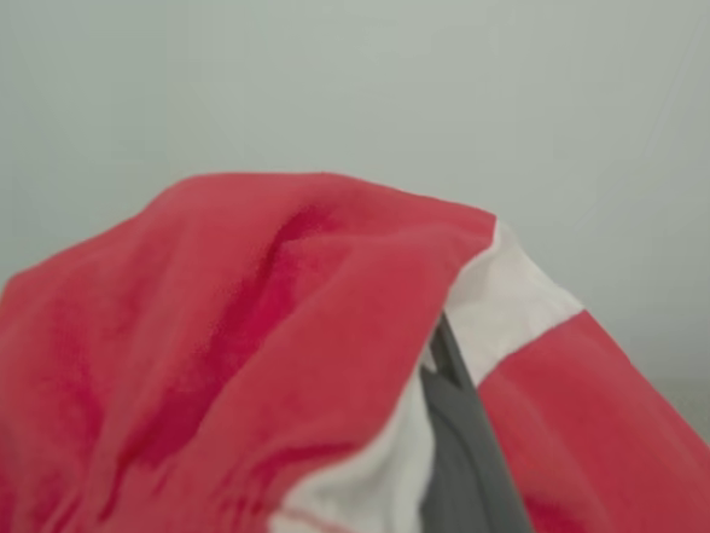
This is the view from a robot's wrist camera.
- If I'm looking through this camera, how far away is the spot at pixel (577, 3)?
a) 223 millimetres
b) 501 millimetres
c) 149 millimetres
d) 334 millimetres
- b) 501 millimetres
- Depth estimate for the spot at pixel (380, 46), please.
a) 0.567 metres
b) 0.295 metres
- a) 0.567 metres
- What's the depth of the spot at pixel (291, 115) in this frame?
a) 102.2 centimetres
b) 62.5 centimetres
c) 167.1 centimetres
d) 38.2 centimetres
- b) 62.5 centimetres
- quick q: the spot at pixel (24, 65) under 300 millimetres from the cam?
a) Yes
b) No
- b) No
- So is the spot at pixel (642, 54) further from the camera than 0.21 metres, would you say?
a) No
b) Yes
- b) Yes
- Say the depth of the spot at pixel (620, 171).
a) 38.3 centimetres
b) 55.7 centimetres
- b) 55.7 centimetres
